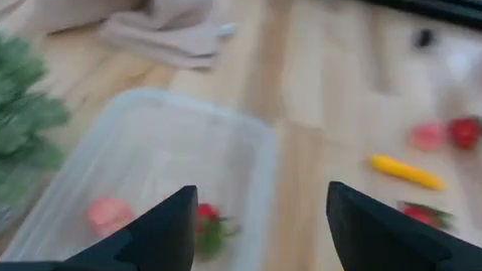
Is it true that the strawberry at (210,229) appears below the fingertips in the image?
yes

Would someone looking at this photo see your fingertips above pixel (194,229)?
yes

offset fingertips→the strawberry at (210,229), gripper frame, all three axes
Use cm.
2.3 left / 7.0 down / 8.2 forward

